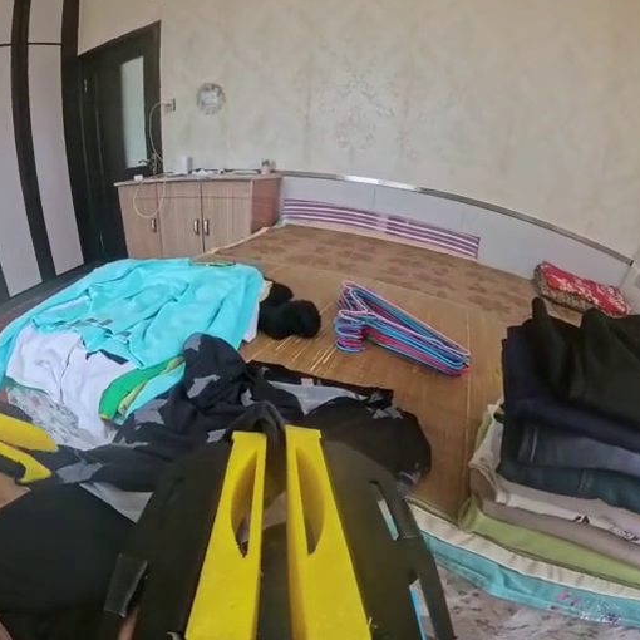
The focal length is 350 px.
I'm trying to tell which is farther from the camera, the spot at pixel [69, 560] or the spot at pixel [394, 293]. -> Between the spot at pixel [69, 560] and the spot at pixel [394, 293], the more distant from the lens is the spot at pixel [394, 293].
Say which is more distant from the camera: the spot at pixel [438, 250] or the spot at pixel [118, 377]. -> Looking at the spot at pixel [438, 250] and the spot at pixel [118, 377], the one further back is the spot at pixel [438, 250].
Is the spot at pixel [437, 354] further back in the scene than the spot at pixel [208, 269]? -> No.
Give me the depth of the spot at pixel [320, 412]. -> The distance from the camera to the spot at pixel [320, 412] is 27.0 in.
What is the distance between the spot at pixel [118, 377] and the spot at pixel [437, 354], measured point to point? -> Measured point to point, the spot at pixel [118, 377] and the spot at pixel [437, 354] are 31.6 in apart.
